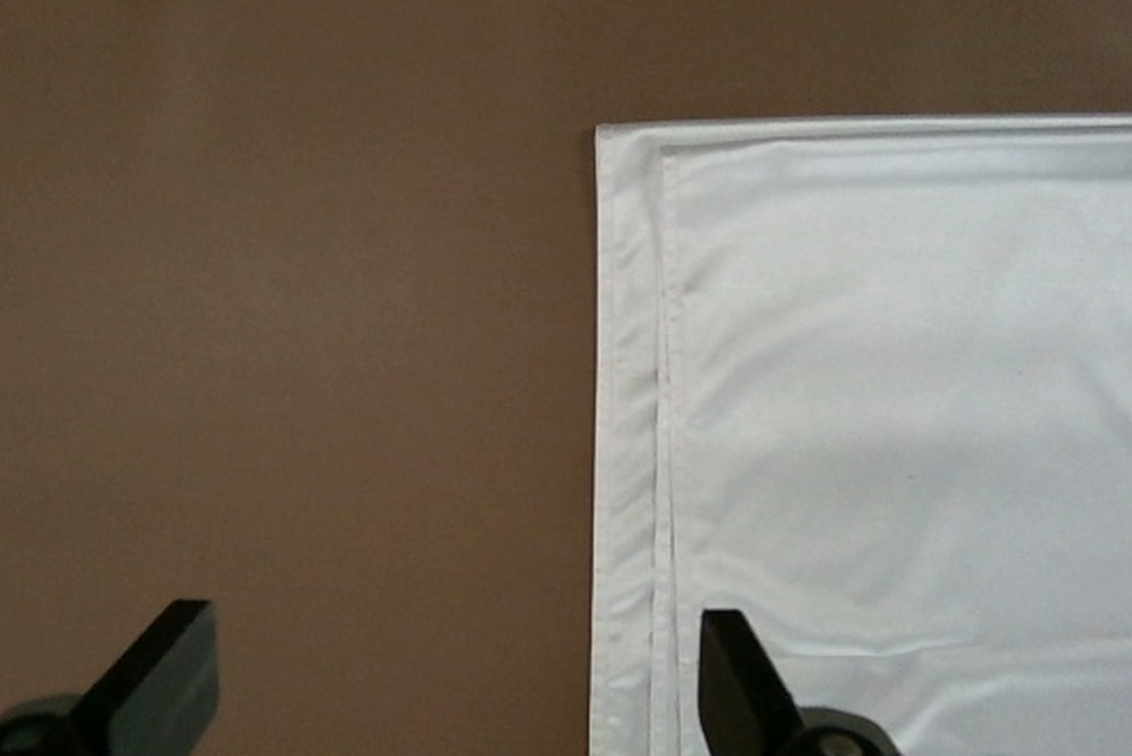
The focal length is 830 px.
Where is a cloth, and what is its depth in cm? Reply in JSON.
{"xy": [890, 412], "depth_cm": 55.9}
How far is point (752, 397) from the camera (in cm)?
56.2
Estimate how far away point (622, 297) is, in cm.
56.5
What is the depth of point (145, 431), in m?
0.582
